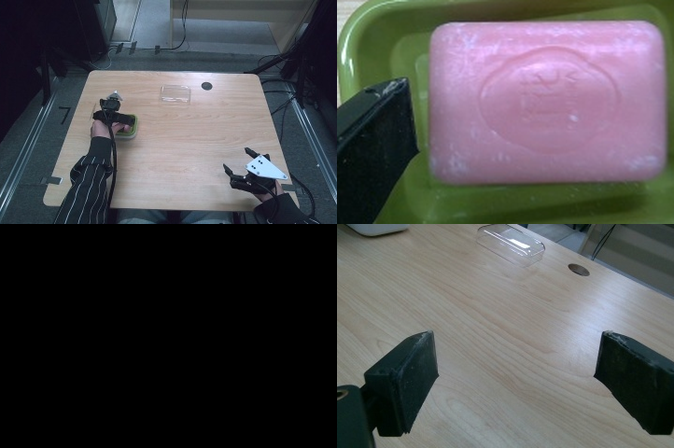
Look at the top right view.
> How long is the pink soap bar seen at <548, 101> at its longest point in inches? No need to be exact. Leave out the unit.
3
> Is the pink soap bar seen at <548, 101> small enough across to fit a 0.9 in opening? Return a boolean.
False
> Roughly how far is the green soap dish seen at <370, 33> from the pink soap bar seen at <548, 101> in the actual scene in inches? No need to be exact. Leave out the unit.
3
